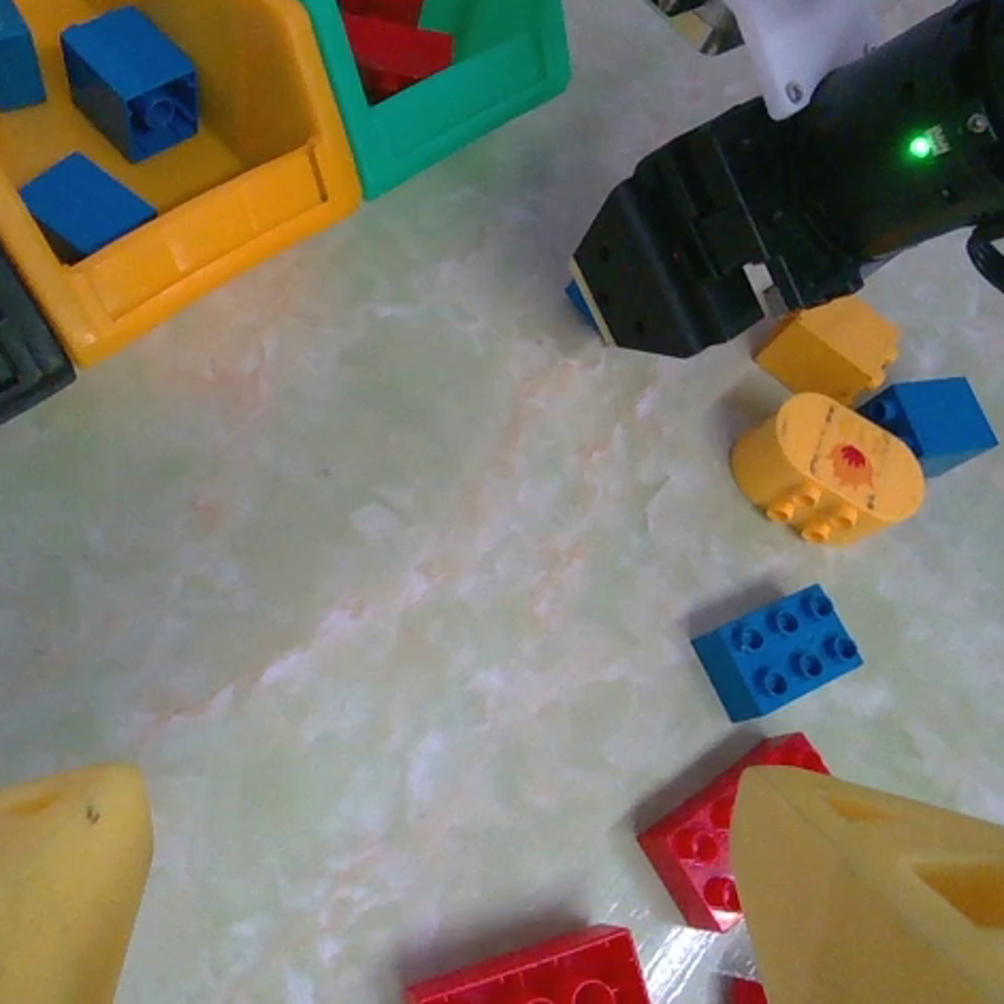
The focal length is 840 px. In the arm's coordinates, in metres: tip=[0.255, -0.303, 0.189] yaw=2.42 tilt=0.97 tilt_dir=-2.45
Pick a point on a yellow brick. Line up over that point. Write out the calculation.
Yellow brick: at (826, 346)
Spot straight below the gripper: (308, 834)
Gap right in the image ≈ 0.187 m
Gap up in the image ≈ 0.184 m
Image right, in the arm's axes = (cos(yaw), sin(yaw)) = (cos(2.42), sin(2.42)) = (-0.751, 0.661)
Image up, in the arm's axes = (-sin(yaw), cos(yaw)) = (-0.661, -0.751)
Move = gap right × image right + gap up × image up = 0.187 × (-0.751, 0.661) + 0.184 × (-0.661, -0.751) = (-0.262, -0.015) m
Target = tip + move = (0.255, -0.303) + (-0.262, -0.015) = (-0.007, -0.318) m
Length of the move = √((-0.262)² + (-0.015)²) = 0.262 m
Lined up before moving (within 0.02 m)? 0.262 ≥ 0.02, so no
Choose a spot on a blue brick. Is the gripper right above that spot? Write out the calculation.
Blue brick: at (779, 651)
Spot straight below the gripper: (308, 834)
Gap right in the image ≈ 0.154 m
Gap up in the image ≈ 0.062 m
Image right, in the arm's axes = (cos(yaw), sin(yaw)) = (cos(2.42), sin(2.42)) = (-0.751, 0.661)
Image up, in the arm's axes = (-sin(yaw), cos(yaw)) = (-0.661, -0.751)
Move = gap right × image right + gap up × image up = 0.154 × (-0.751, 0.661) + 0.062 × (-0.661, -0.751) = (-0.157, 0.055) m
Target = tip + move = (0.255, -0.303) + (-0.157, 0.055) = (0.098, -0.248) m
Length of the move = √((-0.157)² + 0.055²) = 0.166 m
Lined up (within 0.02 m)? 0.166 ≥ 0.02, so no
